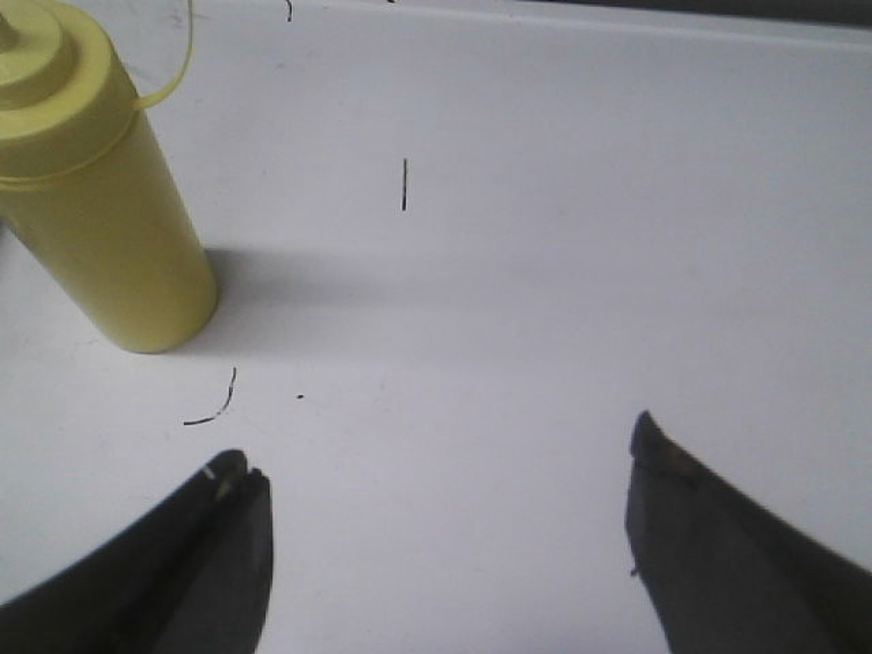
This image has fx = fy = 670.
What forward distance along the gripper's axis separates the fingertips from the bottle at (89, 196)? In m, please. About 0.130 m, forward only.
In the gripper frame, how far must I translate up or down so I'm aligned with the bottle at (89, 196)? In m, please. Nudge it 0.027 m up.
